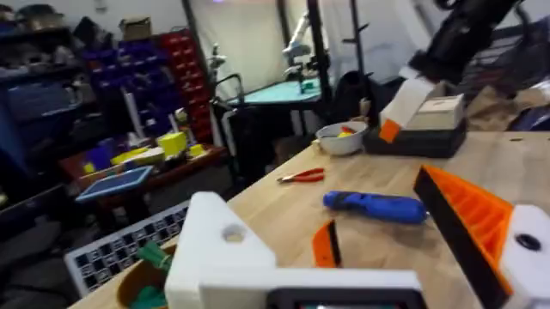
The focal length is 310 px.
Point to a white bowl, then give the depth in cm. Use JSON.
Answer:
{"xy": [339, 136], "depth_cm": 93.5}

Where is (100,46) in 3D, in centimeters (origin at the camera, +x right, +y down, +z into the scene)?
(-193.2, -124.7, 350.6)

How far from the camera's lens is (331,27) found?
6.303ft

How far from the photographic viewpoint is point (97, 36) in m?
3.475

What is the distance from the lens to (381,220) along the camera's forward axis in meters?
0.594

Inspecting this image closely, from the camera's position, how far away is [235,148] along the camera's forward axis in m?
3.183

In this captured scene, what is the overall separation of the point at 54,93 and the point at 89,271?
2.822 m

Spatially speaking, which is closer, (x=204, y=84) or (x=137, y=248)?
(x=137, y=248)

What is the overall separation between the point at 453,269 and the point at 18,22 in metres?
4.102

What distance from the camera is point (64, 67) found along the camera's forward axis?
3418 mm

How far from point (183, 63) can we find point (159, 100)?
0.540 meters

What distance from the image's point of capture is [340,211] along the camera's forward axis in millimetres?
655

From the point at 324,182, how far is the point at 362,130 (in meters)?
0.255

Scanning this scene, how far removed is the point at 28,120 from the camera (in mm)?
3355

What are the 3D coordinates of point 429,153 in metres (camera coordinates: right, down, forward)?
(0.393, -0.012, 0.786)

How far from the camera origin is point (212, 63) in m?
3.193

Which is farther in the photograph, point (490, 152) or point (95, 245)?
point (95, 245)

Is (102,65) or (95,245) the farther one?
(102,65)

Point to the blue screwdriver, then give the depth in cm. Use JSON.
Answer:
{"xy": [375, 207], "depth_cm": 58.2}
